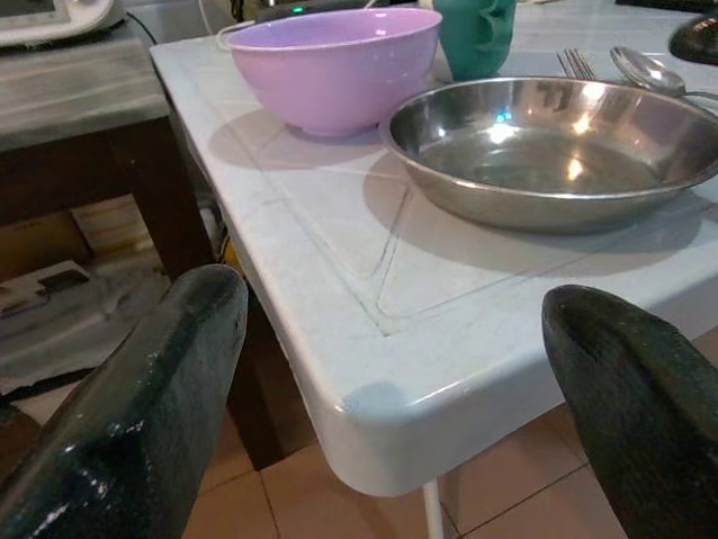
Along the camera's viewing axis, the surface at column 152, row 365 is 6.4 centimeters out.
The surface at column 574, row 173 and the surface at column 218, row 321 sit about 21.7 centimeters from each other.
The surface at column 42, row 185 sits 42.7 centimeters from the camera.
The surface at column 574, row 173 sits 23.9 centimeters from the camera.
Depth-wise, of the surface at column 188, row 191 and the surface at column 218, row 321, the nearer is the surface at column 218, row 321.
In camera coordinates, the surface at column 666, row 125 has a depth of 23.1 centimeters.
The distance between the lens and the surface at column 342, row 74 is 25.1 centimeters.
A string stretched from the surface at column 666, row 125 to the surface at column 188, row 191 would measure 42.9 centimeters.
